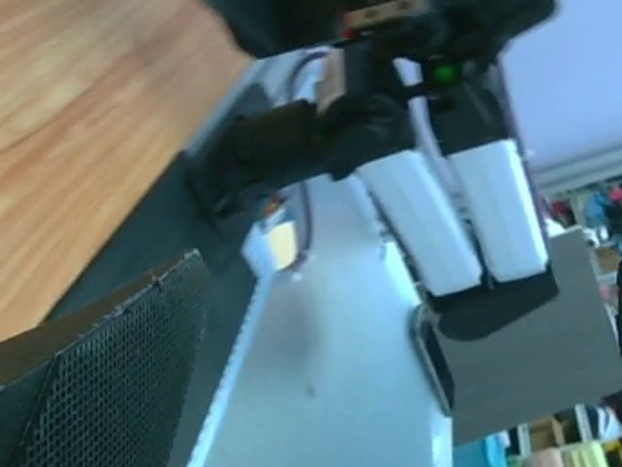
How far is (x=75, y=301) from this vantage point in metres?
0.364

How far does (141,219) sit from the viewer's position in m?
0.434

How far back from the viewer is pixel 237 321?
0.502m

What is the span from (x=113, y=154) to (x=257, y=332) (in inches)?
6.91

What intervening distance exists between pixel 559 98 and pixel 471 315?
0.338 m

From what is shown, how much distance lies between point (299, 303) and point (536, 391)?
563 mm

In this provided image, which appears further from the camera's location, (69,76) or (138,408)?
(69,76)

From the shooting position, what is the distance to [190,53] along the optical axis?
0.557 meters

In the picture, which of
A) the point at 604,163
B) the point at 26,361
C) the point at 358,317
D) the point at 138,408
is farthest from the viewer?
the point at 604,163

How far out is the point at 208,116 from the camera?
0.559 m

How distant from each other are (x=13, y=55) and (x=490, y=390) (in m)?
0.865

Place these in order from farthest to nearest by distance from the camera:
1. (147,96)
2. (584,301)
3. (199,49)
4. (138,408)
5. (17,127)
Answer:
(584,301)
(199,49)
(147,96)
(17,127)
(138,408)

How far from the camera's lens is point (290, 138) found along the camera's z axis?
1.741 feet

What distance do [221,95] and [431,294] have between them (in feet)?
0.853

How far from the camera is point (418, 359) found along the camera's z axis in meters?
0.955

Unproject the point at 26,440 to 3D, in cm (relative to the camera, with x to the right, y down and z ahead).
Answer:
(-3.2, 2.3, 8.7)

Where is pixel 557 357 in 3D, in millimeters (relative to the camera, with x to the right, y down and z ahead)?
(360, 182, 1008)

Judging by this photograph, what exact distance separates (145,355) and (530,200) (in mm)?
504

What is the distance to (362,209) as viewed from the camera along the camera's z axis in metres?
0.898

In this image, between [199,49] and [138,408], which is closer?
[138,408]

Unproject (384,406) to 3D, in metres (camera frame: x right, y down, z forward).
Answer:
(0.080, 0.183, 0.765)

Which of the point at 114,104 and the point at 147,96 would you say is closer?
the point at 114,104

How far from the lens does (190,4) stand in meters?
0.580
